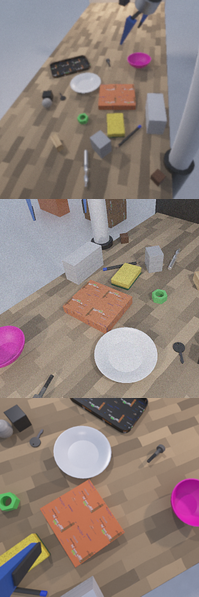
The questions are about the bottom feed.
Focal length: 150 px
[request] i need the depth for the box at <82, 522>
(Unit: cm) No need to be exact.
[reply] The depth is 35 cm.
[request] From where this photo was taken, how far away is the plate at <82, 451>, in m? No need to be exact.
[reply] The plate at <82, 451> sits about 0.41 m away.
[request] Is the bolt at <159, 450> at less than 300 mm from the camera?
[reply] No
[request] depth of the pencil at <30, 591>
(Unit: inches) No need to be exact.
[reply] 13 in.
